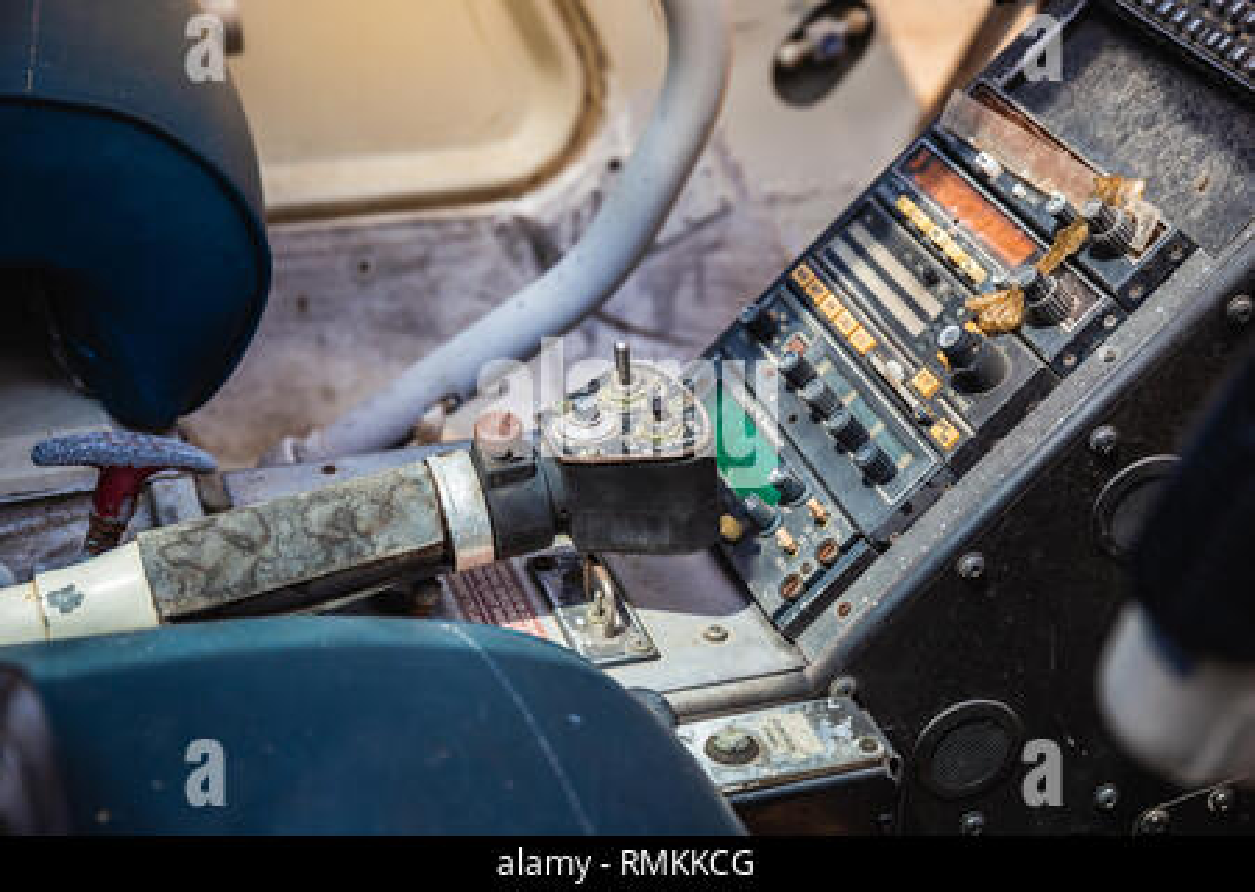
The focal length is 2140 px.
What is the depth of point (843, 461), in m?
1.235
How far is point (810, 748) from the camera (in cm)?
114.6
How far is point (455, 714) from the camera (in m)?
0.937
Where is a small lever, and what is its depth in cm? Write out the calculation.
Pixel: (118, 475)
Edge pixels: (40, 466), (213, 458)
Size in pixels = √((213 - 40)² + (466 - 458)²) = 173 px
Physical size ≈ 9.0 cm
Depth = focal length · physical size / size in pixels = 2140 · 9.0 / 173 = 111.3 cm
